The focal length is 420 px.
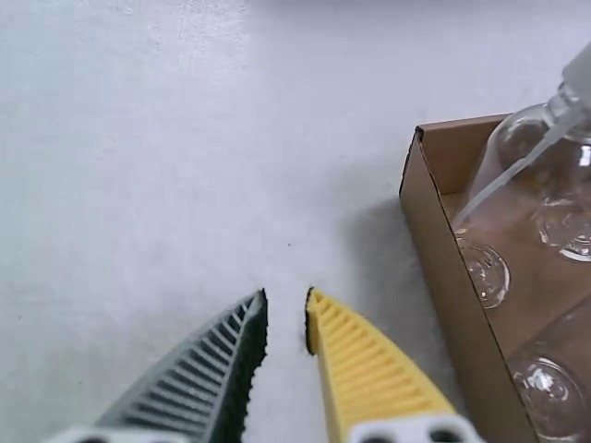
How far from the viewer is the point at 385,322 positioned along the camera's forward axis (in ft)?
0.63

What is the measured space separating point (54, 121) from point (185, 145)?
90 mm

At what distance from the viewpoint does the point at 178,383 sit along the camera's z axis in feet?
0.28

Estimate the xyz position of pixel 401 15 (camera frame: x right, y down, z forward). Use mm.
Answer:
(81, -159, 321)

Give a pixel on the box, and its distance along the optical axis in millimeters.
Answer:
(434, 248), 185 millimeters

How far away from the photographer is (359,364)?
0.09 meters

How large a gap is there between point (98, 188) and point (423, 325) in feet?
0.62

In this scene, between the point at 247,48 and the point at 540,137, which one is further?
the point at 247,48

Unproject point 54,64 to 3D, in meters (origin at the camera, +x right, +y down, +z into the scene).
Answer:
(-0.172, -0.114, 0.299)

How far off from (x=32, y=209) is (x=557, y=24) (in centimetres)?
37.8

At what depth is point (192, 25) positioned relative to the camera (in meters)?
0.32

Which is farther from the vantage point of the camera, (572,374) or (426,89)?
(426,89)

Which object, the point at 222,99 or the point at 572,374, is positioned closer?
the point at 572,374

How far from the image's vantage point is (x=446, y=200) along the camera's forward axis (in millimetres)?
223

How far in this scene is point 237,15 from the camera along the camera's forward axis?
0.33 m

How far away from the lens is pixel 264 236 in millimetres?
217

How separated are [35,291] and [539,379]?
233 mm

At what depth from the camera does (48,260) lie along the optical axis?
0.21 metres
